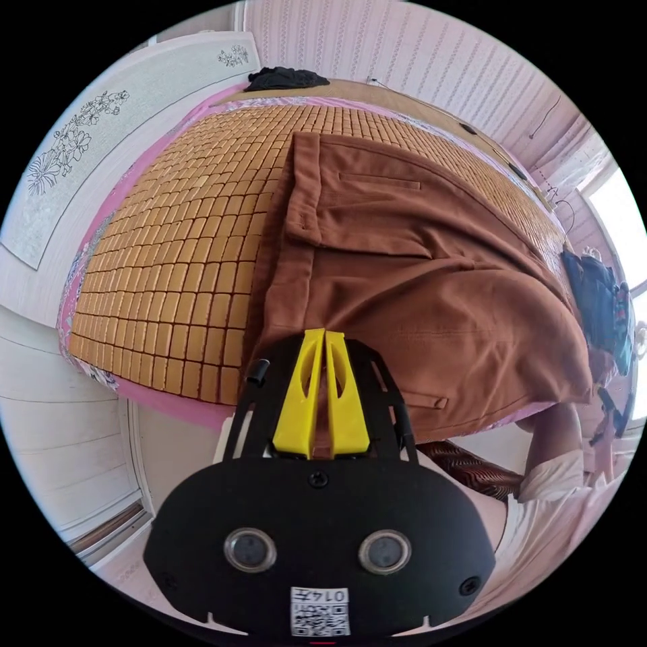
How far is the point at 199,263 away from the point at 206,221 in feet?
0.24

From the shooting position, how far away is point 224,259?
0.647 feet

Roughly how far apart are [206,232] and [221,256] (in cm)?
5.4

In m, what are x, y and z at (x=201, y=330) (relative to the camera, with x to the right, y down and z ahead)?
(-0.135, 0.001, 0.179)

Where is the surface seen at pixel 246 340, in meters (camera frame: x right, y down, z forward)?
(-0.081, 0.011, 0.181)

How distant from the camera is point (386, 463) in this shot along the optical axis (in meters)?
0.05

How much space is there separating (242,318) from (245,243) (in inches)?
3.71

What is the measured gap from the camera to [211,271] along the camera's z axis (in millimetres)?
193

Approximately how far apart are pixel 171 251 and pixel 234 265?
0.11m

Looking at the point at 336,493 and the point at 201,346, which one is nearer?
the point at 336,493

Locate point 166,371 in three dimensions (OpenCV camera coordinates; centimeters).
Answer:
(-18.0, 4.7, 16.5)

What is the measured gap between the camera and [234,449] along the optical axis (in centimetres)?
5.7

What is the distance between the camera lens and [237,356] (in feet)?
0.58

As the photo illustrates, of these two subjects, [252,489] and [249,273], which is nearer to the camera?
[252,489]

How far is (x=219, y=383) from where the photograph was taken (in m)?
0.17

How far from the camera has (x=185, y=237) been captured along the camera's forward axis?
200mm

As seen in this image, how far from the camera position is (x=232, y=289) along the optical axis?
0.19 metres

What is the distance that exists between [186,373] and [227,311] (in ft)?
0.27

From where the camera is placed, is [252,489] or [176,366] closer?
[252,489]

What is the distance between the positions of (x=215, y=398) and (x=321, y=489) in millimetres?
170

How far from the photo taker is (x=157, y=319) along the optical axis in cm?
17.3
